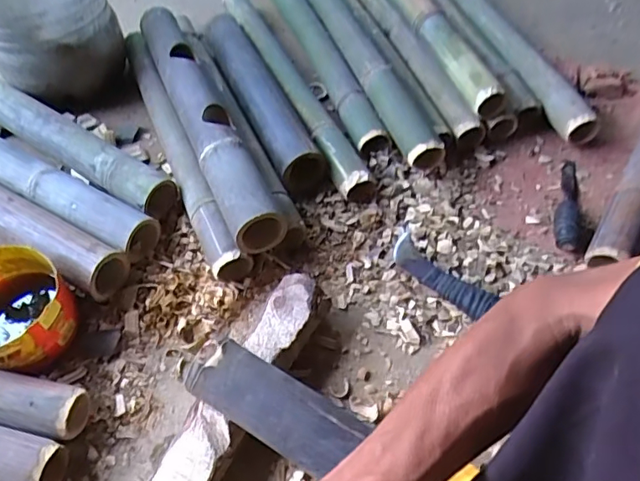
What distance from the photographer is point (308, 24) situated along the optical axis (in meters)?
1.139

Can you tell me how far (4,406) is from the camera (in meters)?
0.582

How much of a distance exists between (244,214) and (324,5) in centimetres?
71.1

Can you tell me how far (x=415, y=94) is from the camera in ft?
2.863

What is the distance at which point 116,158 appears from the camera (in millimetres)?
794

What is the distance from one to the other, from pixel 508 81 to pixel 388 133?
21.8cm

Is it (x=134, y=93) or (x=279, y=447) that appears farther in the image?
(x=134, y=93)

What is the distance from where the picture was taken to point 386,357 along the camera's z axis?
2.209 feet

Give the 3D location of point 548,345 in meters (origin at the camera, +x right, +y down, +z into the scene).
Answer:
(0.138, 0.064, 0.319)

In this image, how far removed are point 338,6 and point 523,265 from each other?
732 mm

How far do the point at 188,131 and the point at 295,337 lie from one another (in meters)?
0.389

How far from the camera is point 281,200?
0.745 meters

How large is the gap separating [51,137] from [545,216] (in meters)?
0.797

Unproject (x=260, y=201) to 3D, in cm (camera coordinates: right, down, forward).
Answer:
(-7.9, -5.1, 67.5)

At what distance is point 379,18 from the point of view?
1.089 metres

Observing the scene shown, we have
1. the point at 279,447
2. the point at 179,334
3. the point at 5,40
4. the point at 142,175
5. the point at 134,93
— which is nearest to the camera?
the point at 279,447

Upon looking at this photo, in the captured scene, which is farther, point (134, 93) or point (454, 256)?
point (134, 93)

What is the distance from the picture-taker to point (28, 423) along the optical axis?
0.579 m

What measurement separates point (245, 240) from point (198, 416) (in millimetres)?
231

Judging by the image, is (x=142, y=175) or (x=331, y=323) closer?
(x=331, y=323)

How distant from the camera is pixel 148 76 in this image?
96.1 cm

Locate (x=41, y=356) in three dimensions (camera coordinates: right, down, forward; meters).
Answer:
(-0.354, 0.147, 0.632)

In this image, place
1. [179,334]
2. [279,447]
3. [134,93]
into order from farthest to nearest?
[134,93] → [179,334] → [279,447]
